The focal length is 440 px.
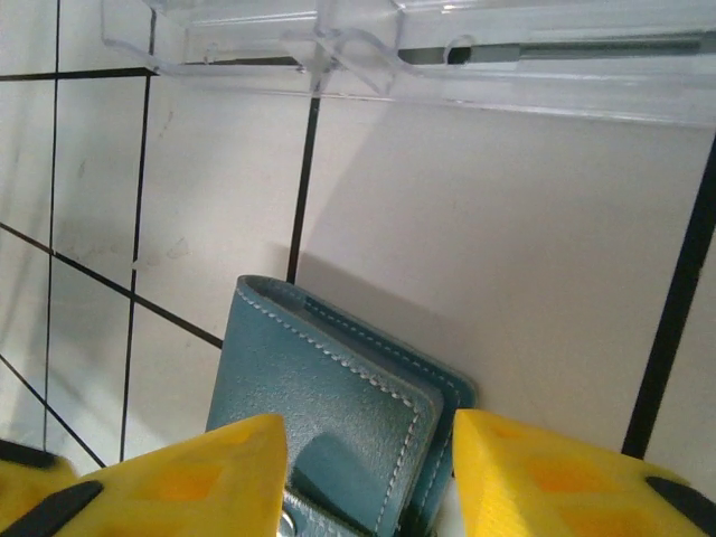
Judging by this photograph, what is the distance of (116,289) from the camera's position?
0.214 metres

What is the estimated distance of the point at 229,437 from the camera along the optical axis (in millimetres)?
79

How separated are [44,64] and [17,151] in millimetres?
68

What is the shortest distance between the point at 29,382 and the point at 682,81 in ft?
1.217

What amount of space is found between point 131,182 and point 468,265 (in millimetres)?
165

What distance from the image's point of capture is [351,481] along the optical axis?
10.7 cm

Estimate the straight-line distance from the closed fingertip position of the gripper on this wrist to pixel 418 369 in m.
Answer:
0.023

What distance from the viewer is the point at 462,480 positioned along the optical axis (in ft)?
0.286

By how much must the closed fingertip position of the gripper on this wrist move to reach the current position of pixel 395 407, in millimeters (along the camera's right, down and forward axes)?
(6, -5, 4)

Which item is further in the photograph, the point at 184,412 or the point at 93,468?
the point at 93,468

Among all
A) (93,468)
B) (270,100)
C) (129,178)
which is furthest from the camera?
(93,468)

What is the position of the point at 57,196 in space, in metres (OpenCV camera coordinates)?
(-0.172, -0.044, 0.251)

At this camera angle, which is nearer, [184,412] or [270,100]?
[270,100]

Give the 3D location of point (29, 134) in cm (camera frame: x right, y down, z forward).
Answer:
(-20.4, -8.6, 27.2)

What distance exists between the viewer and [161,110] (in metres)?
0.182

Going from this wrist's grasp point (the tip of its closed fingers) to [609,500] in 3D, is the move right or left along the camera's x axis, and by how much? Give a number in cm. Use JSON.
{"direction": "right", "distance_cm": 3.2}

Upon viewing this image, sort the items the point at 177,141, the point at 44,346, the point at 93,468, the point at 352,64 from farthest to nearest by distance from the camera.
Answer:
the point at 44,346
the point at 93,468
the point at 177,141
the point at 352,64

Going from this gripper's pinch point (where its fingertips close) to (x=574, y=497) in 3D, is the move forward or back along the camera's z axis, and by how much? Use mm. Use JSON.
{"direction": "back", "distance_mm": 35}

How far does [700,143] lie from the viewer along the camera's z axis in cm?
7.9

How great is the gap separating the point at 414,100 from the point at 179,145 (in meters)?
0.107

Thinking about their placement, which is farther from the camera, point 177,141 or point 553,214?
point 177,141

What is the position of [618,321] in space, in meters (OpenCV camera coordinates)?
(0.052, 0.010, 0.088)

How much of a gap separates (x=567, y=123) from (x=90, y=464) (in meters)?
0.284

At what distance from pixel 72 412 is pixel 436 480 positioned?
0.242 metres

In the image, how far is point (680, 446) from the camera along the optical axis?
0.272 ft

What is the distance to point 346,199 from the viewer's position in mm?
127

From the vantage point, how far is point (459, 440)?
0.288ft
